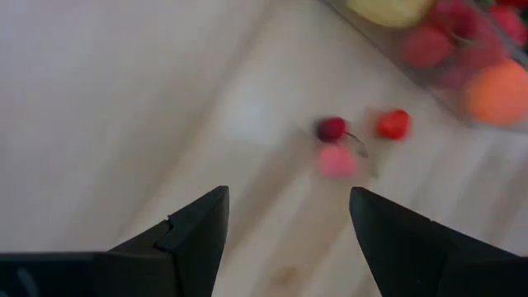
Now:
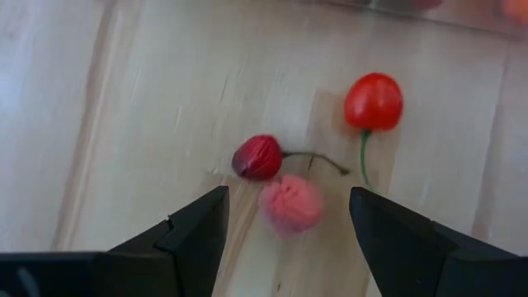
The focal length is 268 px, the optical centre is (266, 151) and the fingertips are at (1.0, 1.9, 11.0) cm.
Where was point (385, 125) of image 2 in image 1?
[394, 137]
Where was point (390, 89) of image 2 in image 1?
[405, 121]
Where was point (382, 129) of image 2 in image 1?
[392, 138]
